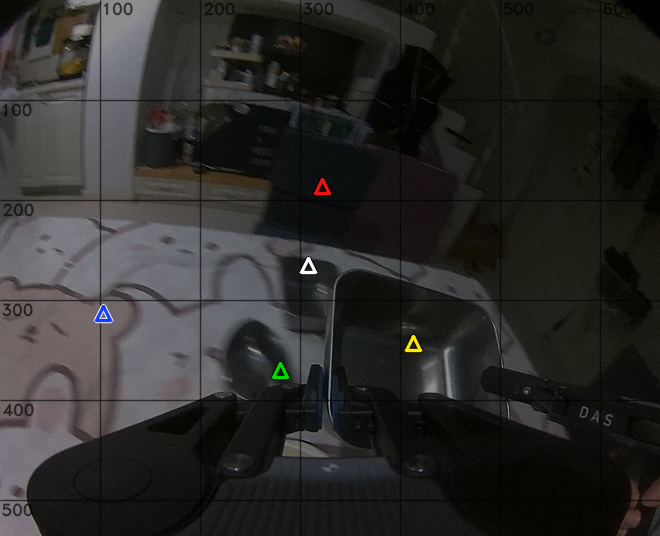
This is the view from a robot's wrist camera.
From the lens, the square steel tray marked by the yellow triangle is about 21.5 cm away.
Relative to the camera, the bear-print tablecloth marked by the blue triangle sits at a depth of 36.2 cm.
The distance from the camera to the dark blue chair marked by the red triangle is 116.1 cm.
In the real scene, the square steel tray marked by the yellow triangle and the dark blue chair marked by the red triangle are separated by 106.7 cm, point to point.
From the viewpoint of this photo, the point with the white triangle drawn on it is 53.0 cm away.
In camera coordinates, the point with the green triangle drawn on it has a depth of 38.0 cm.
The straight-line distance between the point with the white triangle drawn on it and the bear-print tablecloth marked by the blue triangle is 34.7 cm.
